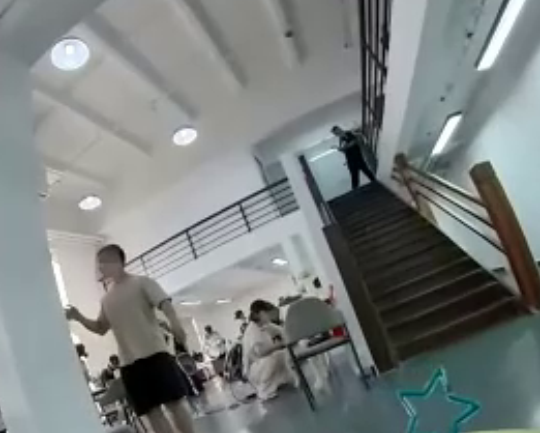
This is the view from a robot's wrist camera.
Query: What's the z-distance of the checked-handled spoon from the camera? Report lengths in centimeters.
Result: not in this picture
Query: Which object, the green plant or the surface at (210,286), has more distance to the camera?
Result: green plant not visible
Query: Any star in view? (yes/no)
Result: yes
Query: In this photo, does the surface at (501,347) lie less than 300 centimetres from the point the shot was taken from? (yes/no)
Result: yes
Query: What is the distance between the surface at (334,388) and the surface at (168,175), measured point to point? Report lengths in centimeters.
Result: 663
